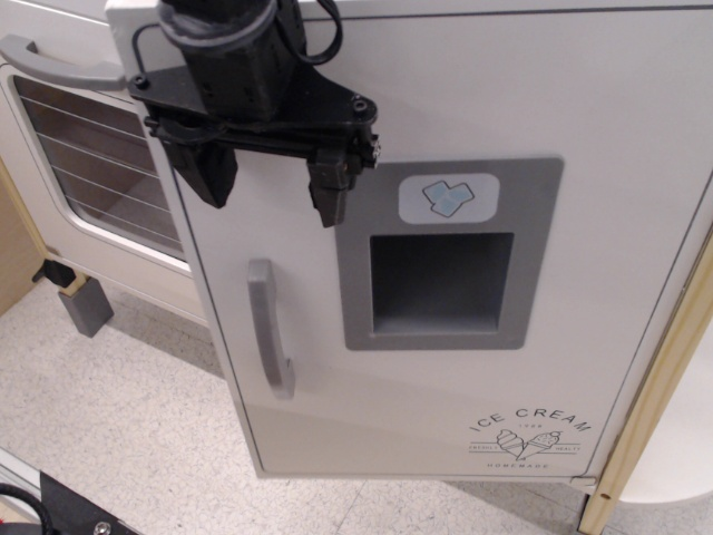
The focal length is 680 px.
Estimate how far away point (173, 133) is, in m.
0.280
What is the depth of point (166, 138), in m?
0.281
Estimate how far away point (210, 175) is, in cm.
30.5
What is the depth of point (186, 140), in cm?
28.2
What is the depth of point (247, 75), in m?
0.238
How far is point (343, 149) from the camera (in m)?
0.267
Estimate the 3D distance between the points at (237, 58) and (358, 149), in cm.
6.2
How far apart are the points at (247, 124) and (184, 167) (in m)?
0.050
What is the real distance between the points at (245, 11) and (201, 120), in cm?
7.7
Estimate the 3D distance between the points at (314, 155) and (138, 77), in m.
0.080
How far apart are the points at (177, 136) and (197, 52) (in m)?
0.064
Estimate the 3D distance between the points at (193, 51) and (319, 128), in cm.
5.6
